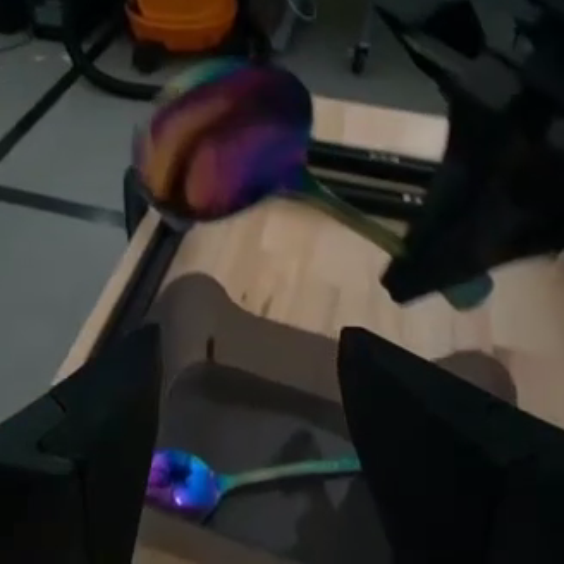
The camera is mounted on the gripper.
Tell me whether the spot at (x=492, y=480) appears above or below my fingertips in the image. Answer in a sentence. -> The spot at (x=492, y=480) appears below the fingertips in the image.
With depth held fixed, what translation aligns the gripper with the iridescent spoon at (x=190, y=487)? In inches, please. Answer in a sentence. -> For a straight-on approach to the iridescent spoon at (x=190, y=487), shift the end effector 1 inch to the left and 6 inches down.
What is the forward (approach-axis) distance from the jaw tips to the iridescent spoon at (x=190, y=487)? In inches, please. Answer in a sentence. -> The along-axis distance from the fingertips to the iridescent spoon at (x=190, y=487) works out to 5 inches.
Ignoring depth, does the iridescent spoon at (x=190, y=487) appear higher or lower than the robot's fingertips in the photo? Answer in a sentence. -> In the photo, the iridescent spoon at (x=190, y=487) appears lower than the robot's fingertips.
